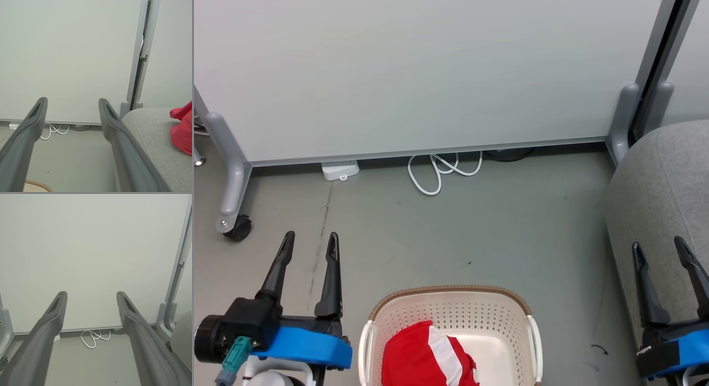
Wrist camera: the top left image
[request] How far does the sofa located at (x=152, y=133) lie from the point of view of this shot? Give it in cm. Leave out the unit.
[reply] 37.8
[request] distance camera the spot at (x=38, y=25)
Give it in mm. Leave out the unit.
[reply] 588
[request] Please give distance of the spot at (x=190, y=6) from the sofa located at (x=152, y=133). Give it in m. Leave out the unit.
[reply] 0.592
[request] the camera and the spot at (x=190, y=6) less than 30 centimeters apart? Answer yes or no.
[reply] no
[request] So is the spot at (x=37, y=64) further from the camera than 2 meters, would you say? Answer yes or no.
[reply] no
